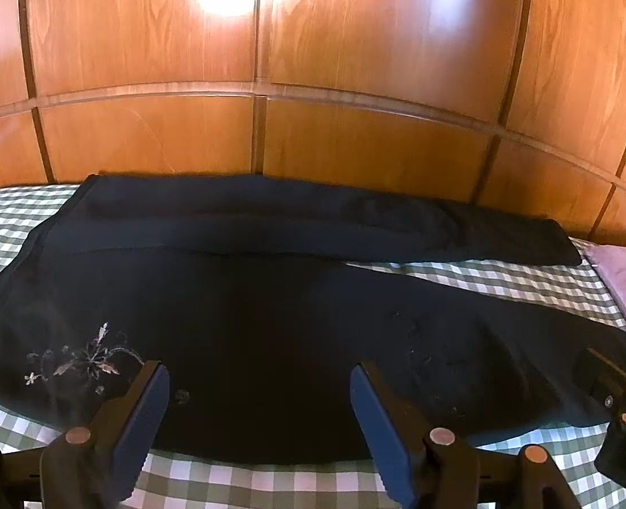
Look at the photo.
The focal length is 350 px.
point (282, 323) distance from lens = 0.294 metres.
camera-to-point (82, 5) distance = 0.323 metres.
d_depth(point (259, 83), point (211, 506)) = 0.263 metres.
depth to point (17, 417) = 0.183 metres.
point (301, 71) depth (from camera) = 0.432 metres.
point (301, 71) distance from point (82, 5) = 0.339 metres.
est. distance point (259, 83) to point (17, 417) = 0.478 metres.
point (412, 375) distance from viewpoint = 0.264 metres.
